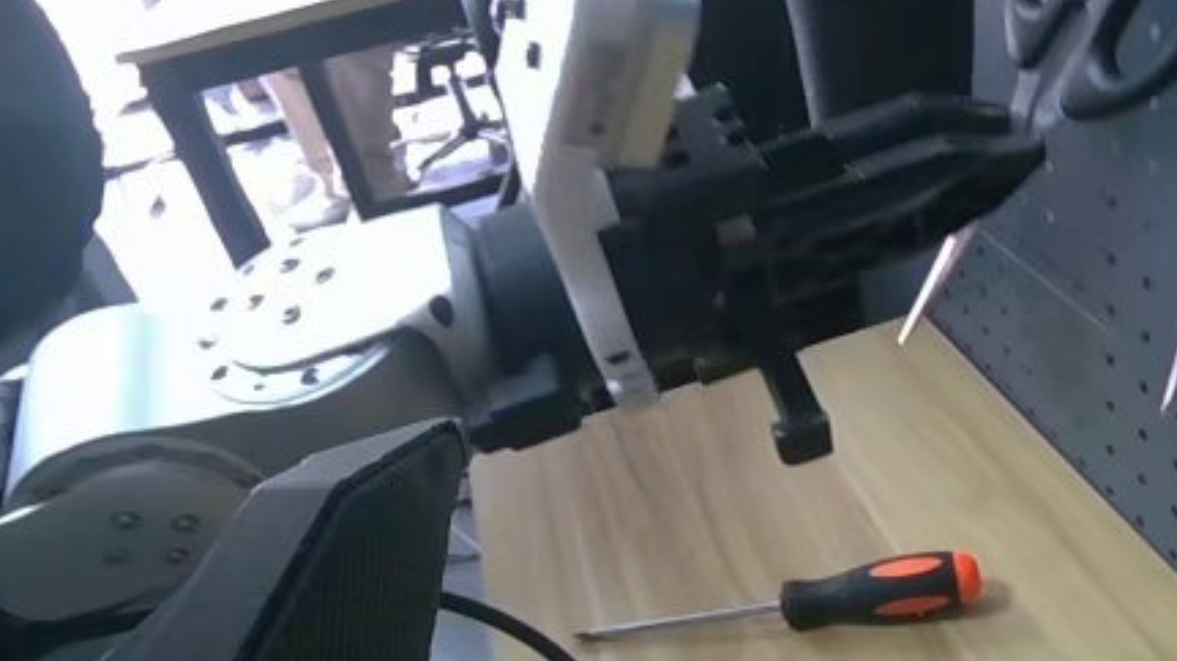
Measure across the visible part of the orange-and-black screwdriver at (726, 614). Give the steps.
True size ≈ 17.7 cm
Edges: (577, 636), (982, 578)
Size in pixels = √((982 − 577)² + (636 − 578)²) = 409 px
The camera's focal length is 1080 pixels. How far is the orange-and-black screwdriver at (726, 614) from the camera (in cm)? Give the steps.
Depth = focal length × true size ÷ size in pixels = 1080 × 17.7 ÷ 409 = 46.7 cm
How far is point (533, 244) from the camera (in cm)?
24.2
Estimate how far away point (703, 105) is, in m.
0.249
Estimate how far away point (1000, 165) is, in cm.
26.8
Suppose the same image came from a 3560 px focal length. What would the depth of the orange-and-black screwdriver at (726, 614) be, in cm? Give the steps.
Depth = focal length × true size ÷ size in pixels = 3560 × 17.7 ÷ 409 = 154.1 cm
